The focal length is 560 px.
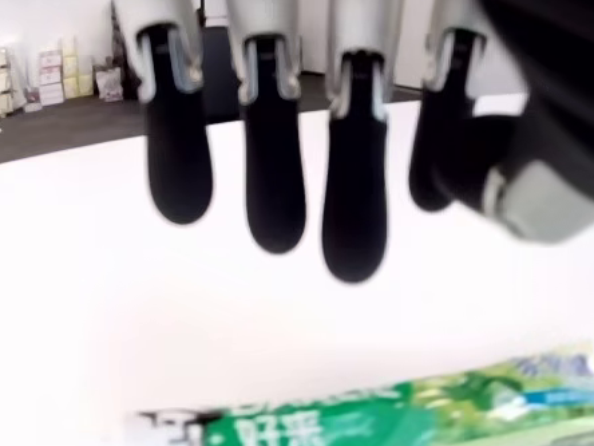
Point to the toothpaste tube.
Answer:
(389, 434)

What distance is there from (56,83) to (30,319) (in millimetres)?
6279

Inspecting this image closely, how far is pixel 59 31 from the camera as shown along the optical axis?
5566 millimetres

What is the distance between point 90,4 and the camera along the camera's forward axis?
567.2cm

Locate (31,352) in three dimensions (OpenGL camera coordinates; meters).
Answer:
(-0.113, -0.054, -0.210)

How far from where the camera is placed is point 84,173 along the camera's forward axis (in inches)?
17.20

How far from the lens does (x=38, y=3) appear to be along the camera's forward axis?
529.5cm

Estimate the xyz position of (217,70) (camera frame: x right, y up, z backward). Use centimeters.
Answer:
(-53.9, 101.5, -362.3)

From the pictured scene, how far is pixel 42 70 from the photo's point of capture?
554.5 centimetres

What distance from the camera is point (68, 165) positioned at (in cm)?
45.9

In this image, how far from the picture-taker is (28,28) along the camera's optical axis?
17.473 feet

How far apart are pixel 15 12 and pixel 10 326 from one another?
6.244 metres

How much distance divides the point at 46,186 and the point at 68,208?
0.062m

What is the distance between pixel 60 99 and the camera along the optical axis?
5.789 m
